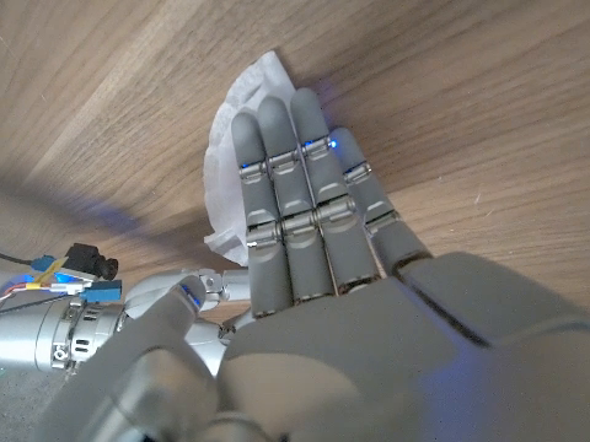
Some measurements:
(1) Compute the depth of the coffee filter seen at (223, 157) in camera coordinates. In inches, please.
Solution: The depth is 6 inches.
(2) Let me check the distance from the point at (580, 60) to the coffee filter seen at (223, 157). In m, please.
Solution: 0.16 metres
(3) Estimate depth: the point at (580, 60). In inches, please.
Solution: About 4 inches.
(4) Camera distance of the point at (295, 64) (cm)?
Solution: Its depth is about 13 centimetres.
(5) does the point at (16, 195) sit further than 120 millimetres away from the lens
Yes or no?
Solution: yes
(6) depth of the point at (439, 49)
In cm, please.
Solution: About 12 centimetres from the camera.
